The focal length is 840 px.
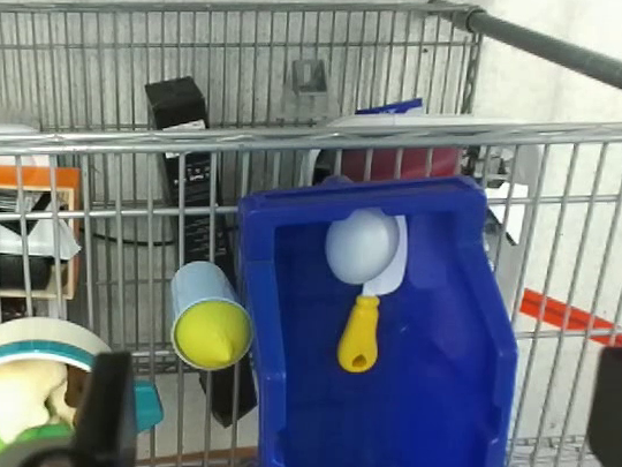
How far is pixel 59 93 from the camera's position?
3.711 ft

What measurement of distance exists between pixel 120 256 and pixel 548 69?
0.697m

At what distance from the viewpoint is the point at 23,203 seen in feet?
2.772

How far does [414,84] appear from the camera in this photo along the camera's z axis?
4.144ft

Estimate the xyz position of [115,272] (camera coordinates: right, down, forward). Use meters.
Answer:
(-0.297, 0.059, 1.257)

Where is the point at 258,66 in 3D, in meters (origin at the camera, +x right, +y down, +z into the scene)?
(-0.074, -0.227, 1.169)

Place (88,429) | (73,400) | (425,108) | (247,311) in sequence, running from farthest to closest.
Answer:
(425,108)
(73,400)
(247,311)
(88,429)

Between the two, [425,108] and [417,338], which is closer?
[417,338]

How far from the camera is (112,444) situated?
121 millimetres

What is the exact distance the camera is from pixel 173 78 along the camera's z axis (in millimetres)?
1153

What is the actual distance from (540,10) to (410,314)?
2.828 ft

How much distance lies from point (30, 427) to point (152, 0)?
784mm

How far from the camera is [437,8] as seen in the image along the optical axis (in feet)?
3.923

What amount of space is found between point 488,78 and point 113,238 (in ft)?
1.991

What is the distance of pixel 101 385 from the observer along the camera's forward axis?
13.7 centimetres

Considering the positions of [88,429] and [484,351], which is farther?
[484,351]

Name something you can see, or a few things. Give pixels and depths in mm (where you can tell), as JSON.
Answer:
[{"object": "brown toy", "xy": [77, 389]}, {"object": "yellow cone", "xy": [211, 325], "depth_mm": 483}, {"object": "yellow handle", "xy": [358, 337], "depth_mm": 566}]

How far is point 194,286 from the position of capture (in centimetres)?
52.1
